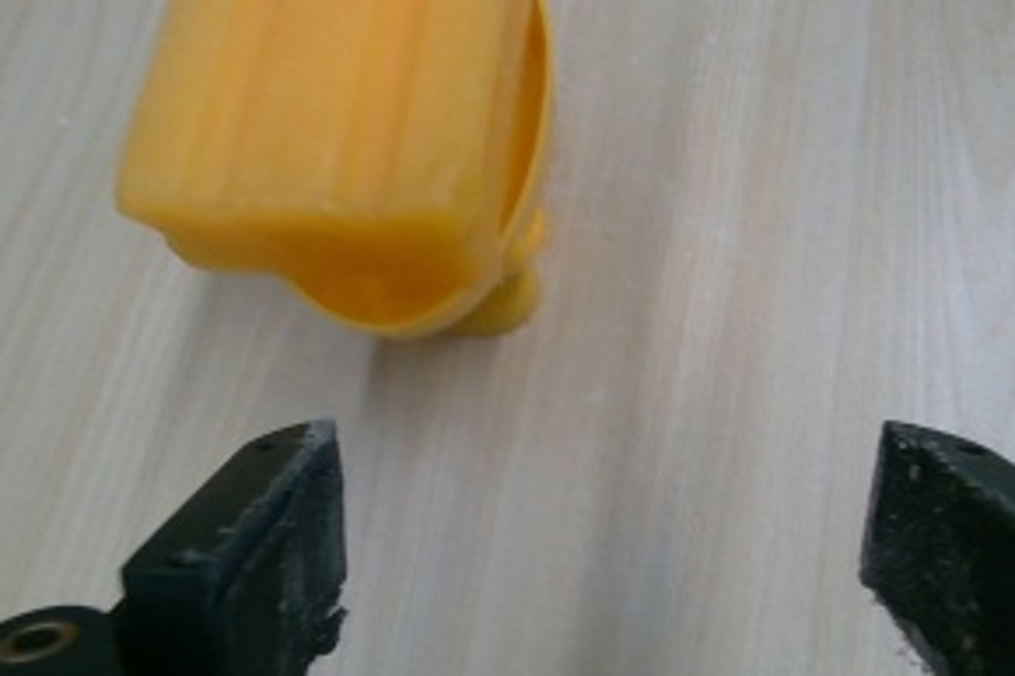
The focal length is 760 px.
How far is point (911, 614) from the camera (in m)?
0.092
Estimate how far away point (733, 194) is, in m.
0.220
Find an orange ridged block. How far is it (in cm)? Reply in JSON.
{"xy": [334, 152], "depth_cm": 13.7}
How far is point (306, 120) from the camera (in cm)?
13.9
